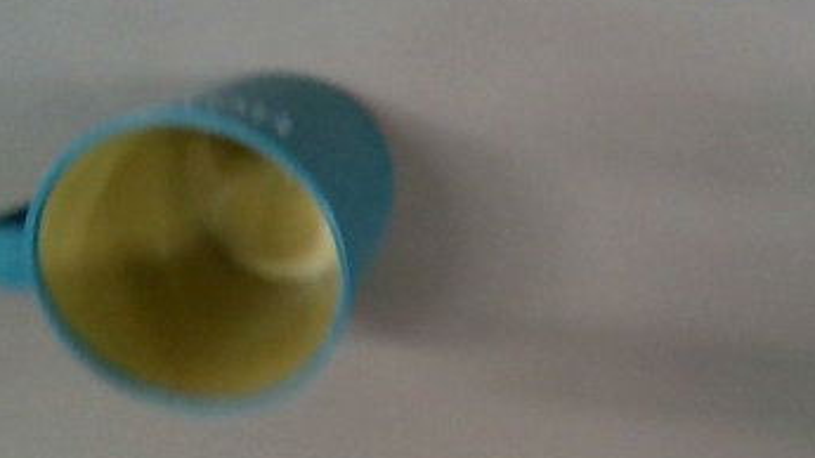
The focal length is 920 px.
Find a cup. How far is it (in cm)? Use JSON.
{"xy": [197, 241], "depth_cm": 32.4}
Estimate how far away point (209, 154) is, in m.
0.321
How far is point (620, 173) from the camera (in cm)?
31.9
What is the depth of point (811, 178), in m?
0.318
